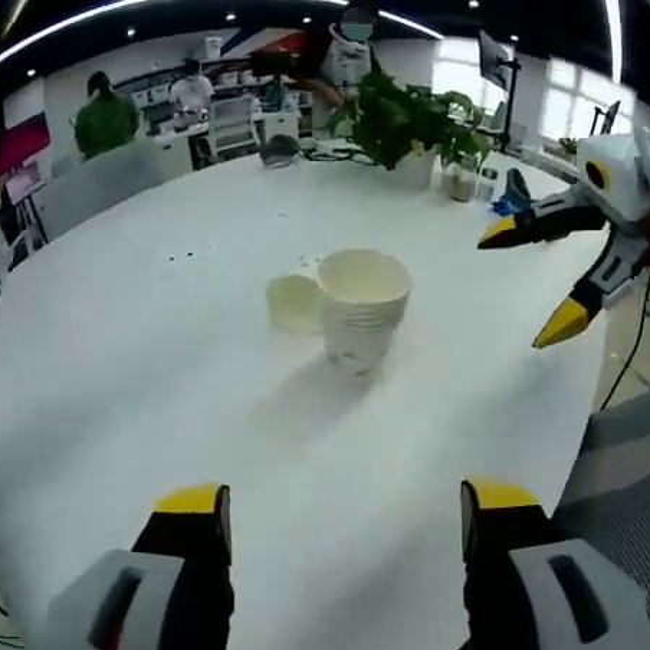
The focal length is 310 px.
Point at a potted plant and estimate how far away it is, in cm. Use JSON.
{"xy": [400, 125], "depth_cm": 54.8}
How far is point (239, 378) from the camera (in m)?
0.30
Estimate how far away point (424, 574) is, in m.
0.18
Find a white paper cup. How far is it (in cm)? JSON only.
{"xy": [365, 284], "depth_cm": 24.3}
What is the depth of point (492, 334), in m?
0.36
